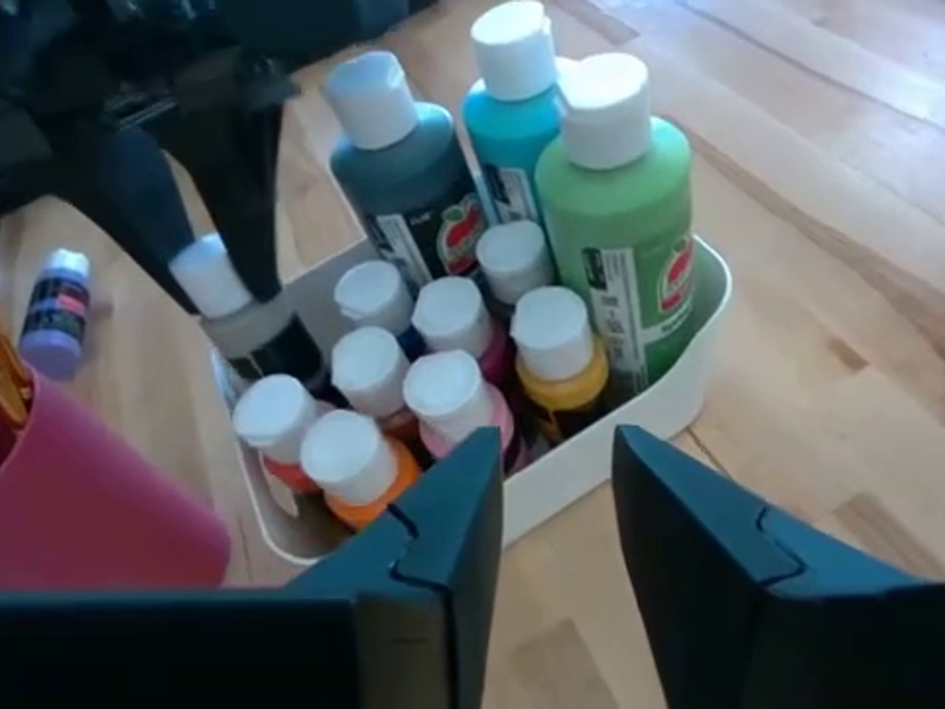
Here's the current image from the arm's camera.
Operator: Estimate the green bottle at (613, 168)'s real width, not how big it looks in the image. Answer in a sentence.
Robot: Measured across, the green bottle at (613, 168) comes to 4.6 centimetres.
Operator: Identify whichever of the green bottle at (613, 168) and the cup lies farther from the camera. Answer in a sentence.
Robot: When the green bottle at (613, 168) and the cup are compared by camera distance, the farther is the cup.
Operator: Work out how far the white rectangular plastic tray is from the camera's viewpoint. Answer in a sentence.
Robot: The white rectangular plastic tray has a depth from the camera of 25.9 centimetres.
